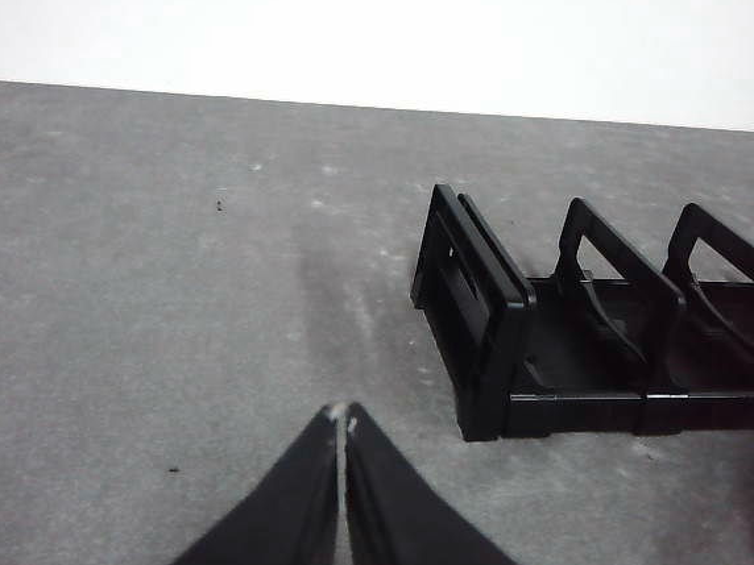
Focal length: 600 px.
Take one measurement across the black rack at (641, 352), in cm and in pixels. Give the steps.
True size ≈ 12.7 cm
Edge pixels: (582, 200), (582, 430)
Size in the image = 430 − 200 = 230 px
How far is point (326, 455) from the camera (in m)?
0.099
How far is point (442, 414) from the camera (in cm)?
29.6
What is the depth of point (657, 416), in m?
0.293
